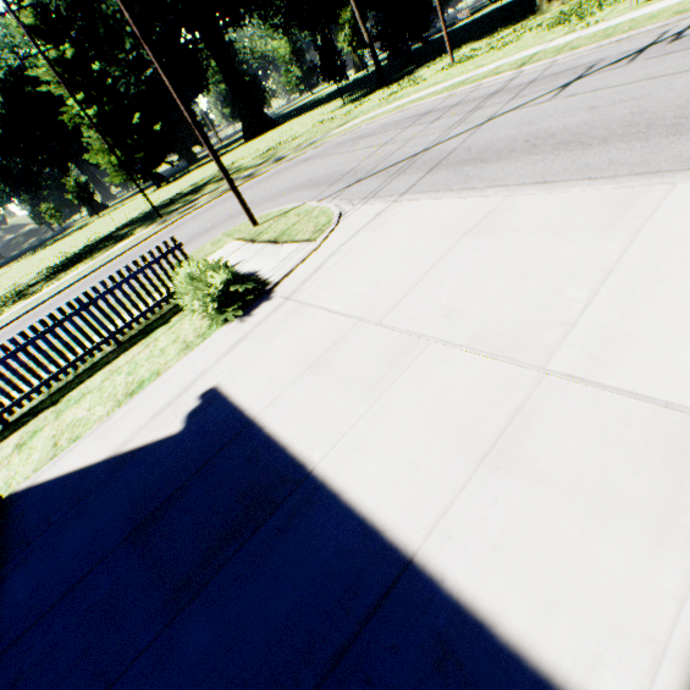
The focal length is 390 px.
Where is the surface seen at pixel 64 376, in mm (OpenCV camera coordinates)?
(-5995, 655, 8427)

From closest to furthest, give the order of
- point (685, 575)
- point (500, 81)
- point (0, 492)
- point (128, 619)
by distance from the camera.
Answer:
point (685, 575) → point (128, 619) → point (0, 492) → point (500, 81)

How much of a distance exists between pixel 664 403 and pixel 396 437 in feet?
6.52

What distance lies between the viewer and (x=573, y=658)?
2.01m

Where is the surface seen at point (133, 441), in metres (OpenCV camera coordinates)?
(-2.86, 1.29, 5.37)

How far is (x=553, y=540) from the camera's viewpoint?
2.42 meters

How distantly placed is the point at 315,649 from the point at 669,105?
881cm

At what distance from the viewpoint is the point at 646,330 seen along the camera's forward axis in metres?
3.21

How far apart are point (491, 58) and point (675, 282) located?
20.0 m

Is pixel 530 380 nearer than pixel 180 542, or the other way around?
pixel 530 380

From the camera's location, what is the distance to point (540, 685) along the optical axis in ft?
6.54

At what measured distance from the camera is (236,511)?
3676 millimetres

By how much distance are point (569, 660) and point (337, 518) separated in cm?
167

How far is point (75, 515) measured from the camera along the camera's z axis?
467 cm

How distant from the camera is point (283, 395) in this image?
471 centimetres

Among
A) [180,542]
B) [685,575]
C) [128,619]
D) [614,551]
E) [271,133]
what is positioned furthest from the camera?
[271,133]

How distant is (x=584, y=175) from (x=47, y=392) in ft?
35.0

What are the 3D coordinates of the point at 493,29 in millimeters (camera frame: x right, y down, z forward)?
(10970, -23244, 27735)

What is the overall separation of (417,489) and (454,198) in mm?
5613

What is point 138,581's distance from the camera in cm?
355

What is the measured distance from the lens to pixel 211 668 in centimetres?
273

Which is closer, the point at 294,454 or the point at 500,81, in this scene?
the point at 294,454
